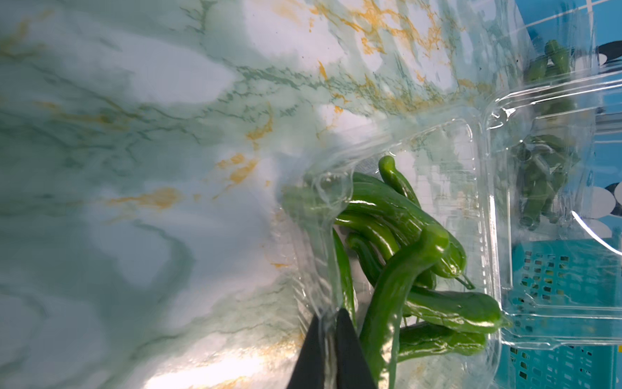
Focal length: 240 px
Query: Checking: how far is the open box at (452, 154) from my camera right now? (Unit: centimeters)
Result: 23.5 cm
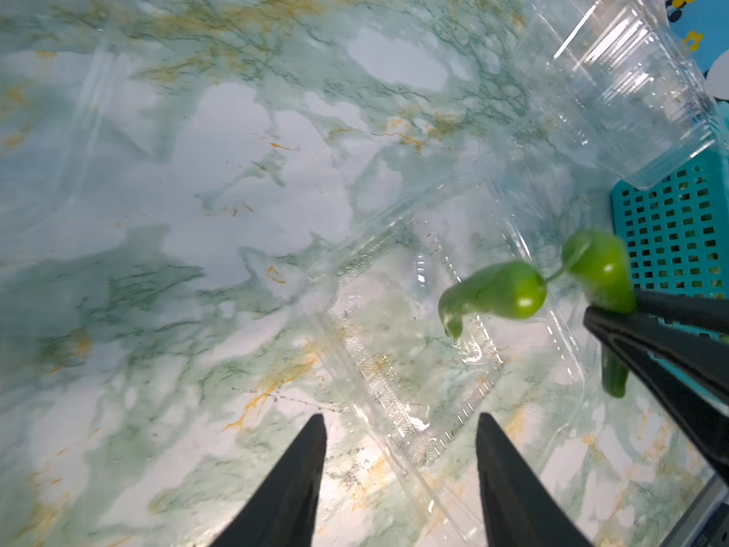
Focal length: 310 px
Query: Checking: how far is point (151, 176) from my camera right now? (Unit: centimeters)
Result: 16.3 cm
